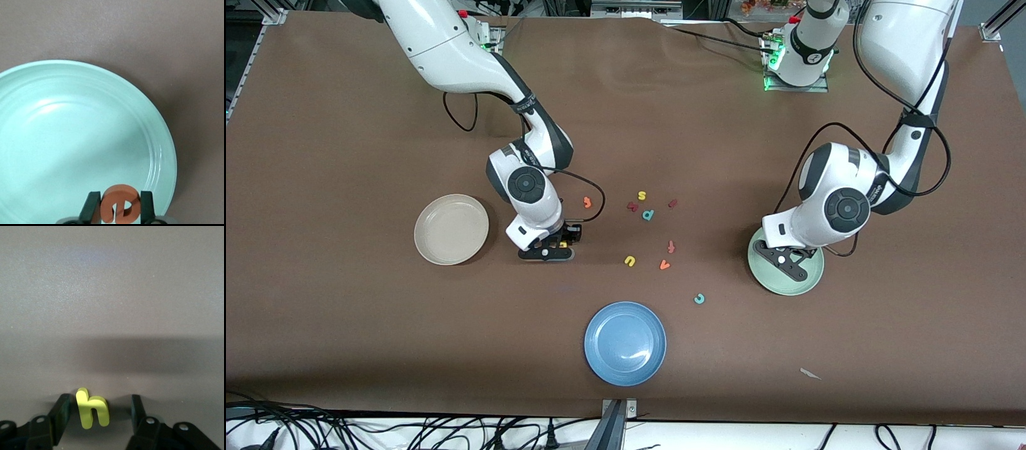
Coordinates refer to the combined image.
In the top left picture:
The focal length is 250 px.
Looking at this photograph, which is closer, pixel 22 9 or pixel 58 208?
pixel 22 9

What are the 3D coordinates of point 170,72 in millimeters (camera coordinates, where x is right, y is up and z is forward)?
(54, 36, 226)

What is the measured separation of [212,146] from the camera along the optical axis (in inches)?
9.48

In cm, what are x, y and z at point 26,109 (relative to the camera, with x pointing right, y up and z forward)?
(-7.5, 0.3, 22.9)

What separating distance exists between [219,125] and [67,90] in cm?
14.8

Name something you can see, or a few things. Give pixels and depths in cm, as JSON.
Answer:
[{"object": "green plate", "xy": [44, 148], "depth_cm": 23.9}]

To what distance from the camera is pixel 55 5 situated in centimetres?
21.7

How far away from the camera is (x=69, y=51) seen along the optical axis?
22.5 cm

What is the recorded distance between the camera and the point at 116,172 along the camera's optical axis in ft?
0.80

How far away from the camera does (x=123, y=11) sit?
0.708 ft

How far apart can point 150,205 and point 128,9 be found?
161 millimetres

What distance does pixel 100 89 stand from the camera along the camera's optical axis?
21.6 centimetres

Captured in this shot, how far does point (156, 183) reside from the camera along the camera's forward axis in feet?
0.78

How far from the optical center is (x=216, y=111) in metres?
0.23

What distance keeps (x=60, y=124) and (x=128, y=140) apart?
6.4cm

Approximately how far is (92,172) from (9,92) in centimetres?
10.4
